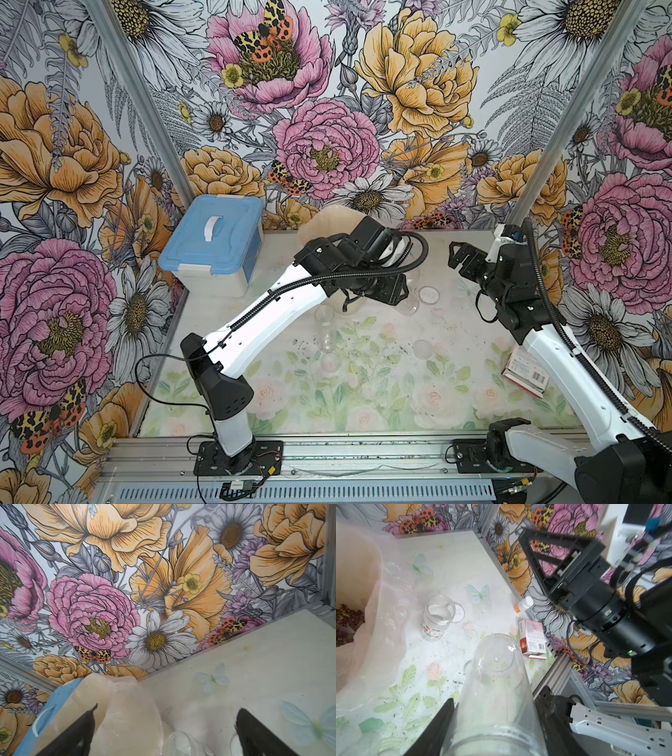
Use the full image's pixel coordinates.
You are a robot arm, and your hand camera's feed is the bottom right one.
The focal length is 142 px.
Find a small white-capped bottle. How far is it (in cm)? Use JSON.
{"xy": [523, 604], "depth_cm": 60.2}
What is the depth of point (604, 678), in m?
0.646
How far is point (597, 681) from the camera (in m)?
0.677
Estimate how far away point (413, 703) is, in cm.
36.5
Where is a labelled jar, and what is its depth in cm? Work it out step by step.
Position in the image: (436, 620)
Edges: (423, 614), (451, 622)
Size in pixels = √((451 - 423)² + (622 - 614)²) = 29 px
Real size ≈ 6.2 cm
Depth = focal length × real size / size in pixels = 142 × 6.2 / 29 = 30.4 cm
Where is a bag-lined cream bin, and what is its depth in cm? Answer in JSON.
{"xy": [337, 591], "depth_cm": 26.3}
